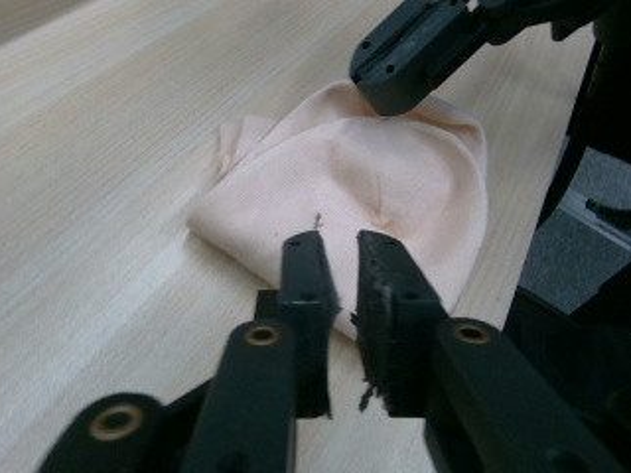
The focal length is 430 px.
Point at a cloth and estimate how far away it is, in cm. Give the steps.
Location: (336, 166)
Endpoints: (219, 156), (479, 247)
Size in pixels = sqrt((479 - 219)^2 + (247 - 156)^2) = 275 px
True size ≈ 10.4 cm
Depth = focal length * true size / size in pixels = 430 * 10.4 / 275 = 16.3 cm
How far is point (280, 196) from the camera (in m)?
0.146
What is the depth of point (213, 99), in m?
0.185
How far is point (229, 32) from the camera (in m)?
0.211
